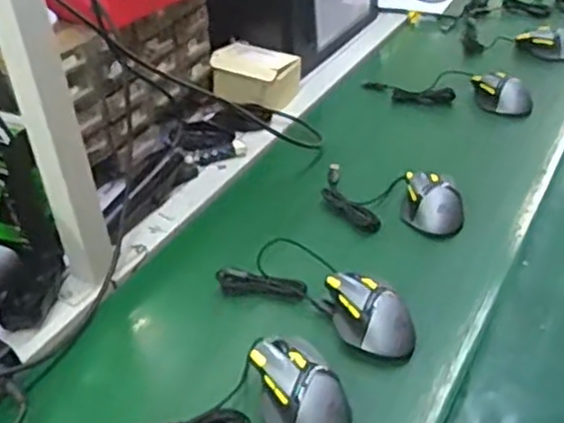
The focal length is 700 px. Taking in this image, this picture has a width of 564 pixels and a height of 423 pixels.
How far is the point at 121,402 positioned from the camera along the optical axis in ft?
2.379

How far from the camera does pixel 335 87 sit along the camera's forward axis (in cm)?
130.4

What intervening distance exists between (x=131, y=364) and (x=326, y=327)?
0.215 meters

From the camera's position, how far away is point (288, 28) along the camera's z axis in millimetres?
1258

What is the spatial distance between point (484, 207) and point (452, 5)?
86.4cm

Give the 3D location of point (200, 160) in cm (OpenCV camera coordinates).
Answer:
(-12.3, -7.7, 106.5)

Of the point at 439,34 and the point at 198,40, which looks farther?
the point at 439,34

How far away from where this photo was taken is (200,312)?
817 mm

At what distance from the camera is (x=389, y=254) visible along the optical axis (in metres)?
0.892

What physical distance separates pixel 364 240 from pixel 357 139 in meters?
0.304

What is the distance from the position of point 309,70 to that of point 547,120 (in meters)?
0.452

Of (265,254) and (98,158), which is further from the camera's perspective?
(98,158)

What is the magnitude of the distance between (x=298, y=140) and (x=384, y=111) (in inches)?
8.26

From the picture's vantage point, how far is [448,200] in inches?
36.12

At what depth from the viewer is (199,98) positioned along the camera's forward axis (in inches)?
48.77

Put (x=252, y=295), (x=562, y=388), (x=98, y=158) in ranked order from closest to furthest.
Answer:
(x=562, y=388) → (x=252, y=295) → (x=98, y=158)

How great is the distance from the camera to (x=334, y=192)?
37.25 inches

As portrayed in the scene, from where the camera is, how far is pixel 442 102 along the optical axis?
1247mm

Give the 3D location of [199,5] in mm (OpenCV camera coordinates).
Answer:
(-132, -332, 1120)

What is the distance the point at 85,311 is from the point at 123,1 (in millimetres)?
432

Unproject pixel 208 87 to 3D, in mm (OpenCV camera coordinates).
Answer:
(-127, -215, 1213)

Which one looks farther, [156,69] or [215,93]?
[215,93]

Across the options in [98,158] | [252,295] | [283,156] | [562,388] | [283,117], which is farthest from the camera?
[283,117]
